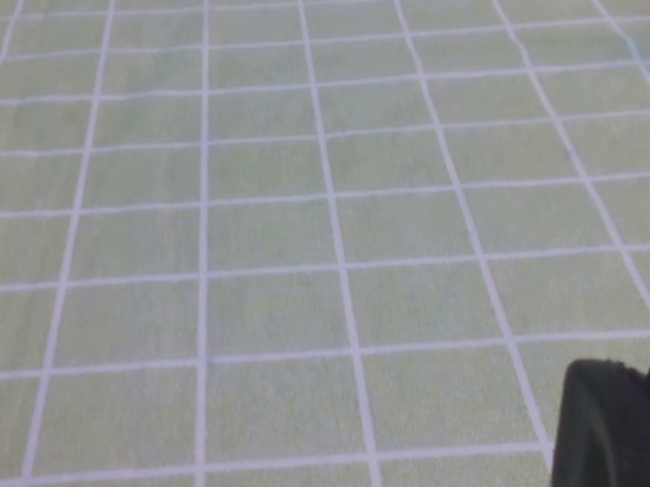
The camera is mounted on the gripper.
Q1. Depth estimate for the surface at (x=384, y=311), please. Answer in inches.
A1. approximately 12.1 in

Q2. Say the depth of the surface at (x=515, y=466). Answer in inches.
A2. approximately 10.4 in

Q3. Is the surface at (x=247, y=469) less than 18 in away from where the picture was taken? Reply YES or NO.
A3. YES

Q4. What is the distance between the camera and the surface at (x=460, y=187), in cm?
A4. approximately 35.7 cm

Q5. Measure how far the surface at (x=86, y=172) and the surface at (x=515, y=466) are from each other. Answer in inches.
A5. approximately 7.8 in

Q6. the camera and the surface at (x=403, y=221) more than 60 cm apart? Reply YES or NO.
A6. NO

